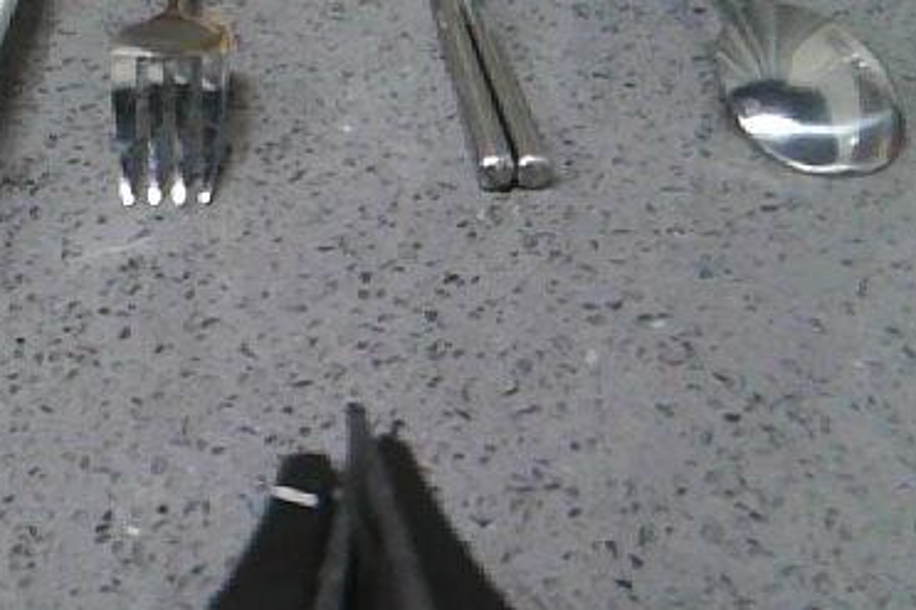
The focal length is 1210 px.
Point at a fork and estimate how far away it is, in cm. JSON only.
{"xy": [171, 58], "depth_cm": 23.5}
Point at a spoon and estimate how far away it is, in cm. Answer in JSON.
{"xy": [808, 90], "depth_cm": 25.9}
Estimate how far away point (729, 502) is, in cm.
17.4
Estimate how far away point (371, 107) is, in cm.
25.8
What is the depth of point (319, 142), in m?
0.247
